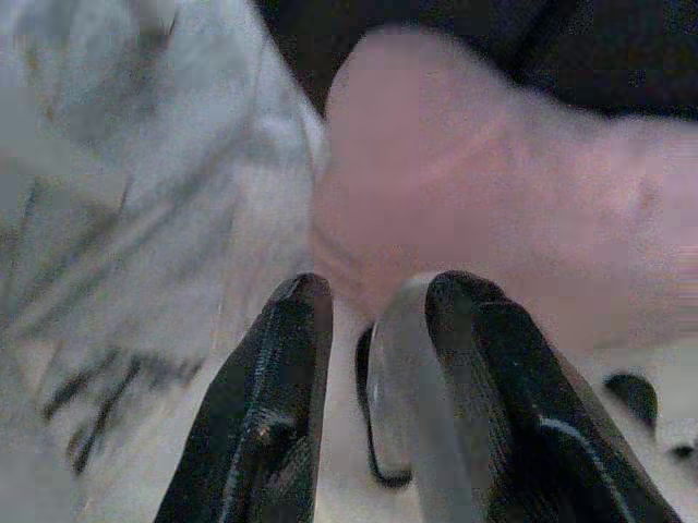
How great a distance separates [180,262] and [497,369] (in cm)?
62.2

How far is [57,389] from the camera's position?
593 mm

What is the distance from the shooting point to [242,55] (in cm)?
69.6

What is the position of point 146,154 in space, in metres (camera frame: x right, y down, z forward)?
(-0.317, -0.153, 0.662)

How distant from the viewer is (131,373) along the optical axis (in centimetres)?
59.4

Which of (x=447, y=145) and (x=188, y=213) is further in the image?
(x=188, y=213)

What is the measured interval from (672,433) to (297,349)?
69.3cm

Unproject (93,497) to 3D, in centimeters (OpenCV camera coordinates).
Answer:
(-34.4, 31.4, 56.6)

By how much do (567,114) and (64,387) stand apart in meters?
0.675

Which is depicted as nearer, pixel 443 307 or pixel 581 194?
pixel 443 307

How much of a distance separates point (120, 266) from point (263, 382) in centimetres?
64.9

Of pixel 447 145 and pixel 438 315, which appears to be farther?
pixel 447 145

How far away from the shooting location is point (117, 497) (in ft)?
1.854

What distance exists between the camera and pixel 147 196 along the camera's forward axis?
64.7 centimetres

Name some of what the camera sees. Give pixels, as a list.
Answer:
- pillow (490, 185)

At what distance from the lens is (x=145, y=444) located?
0.577 metres

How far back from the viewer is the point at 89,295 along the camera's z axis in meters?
0.617

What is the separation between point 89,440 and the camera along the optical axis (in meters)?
0.579
